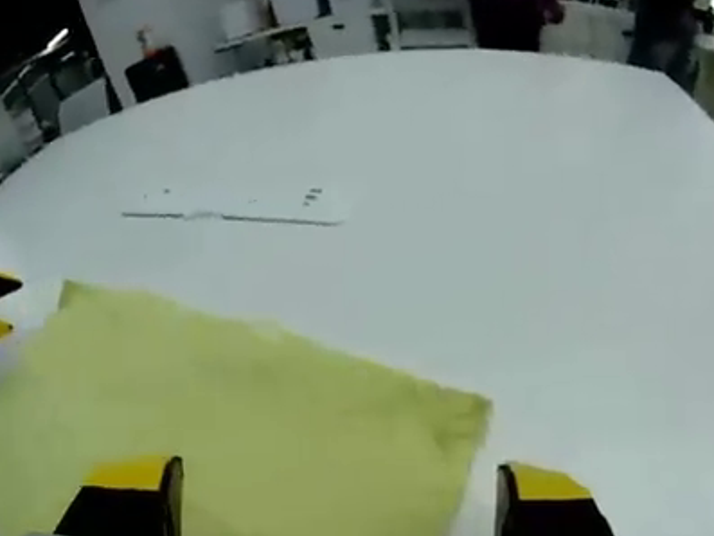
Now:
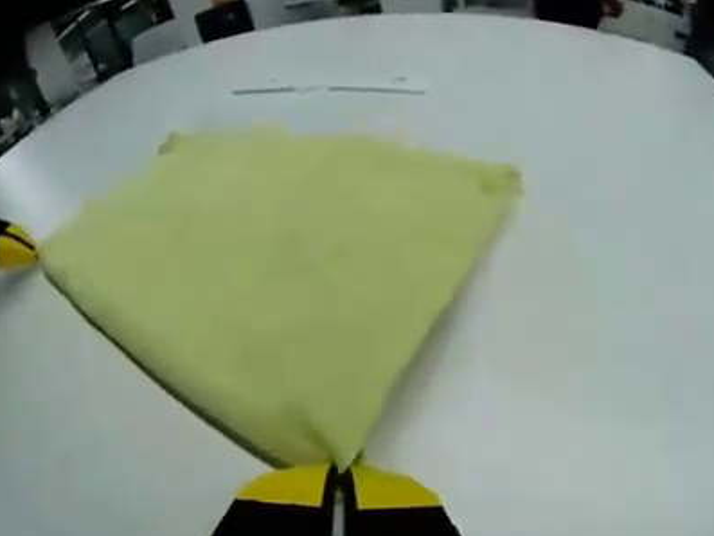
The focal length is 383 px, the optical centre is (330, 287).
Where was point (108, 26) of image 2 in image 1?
[49, 80]
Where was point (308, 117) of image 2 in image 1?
[199, 275]
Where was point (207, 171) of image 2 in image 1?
[82, 390]
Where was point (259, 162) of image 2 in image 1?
[133, 389]
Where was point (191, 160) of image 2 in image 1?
[69, 357]
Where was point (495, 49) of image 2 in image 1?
[439, 109]
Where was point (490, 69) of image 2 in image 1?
[435, 151]
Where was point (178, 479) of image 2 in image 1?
out of view
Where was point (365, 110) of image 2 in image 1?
[269, 261]
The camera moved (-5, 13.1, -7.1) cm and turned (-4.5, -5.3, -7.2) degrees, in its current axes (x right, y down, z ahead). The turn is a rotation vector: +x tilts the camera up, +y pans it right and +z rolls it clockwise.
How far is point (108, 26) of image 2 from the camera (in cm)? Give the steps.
In image 1: (49, 80)
Lens distortion: too large to triangulate
Depth ≈ 352.7 cm
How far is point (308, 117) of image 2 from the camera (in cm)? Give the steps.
In image 1: (199, 275)
Lens distortion: too large to triangulate
Depth ≈ 36.3 cm
